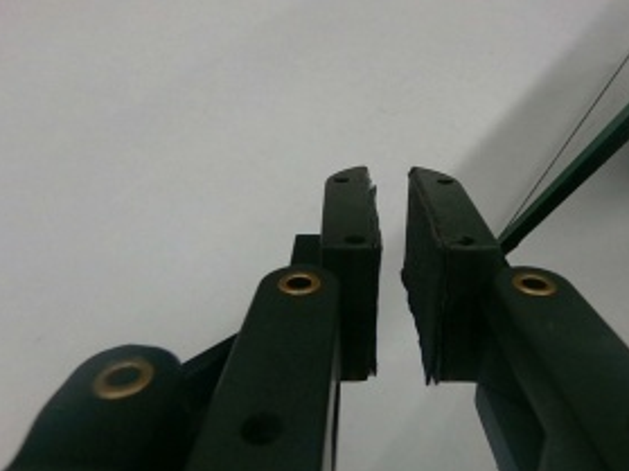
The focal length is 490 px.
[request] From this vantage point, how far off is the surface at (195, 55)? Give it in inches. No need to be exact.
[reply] It's 10 in away.
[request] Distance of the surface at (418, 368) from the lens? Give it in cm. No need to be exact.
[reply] Roughly 15 cm from the viewpoint.
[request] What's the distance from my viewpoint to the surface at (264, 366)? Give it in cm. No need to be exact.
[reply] Close to 6 cm.
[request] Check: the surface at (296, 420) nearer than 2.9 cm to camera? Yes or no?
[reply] No
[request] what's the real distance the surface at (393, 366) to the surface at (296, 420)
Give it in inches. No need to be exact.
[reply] About 4 in apart.
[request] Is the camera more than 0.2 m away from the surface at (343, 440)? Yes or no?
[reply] No
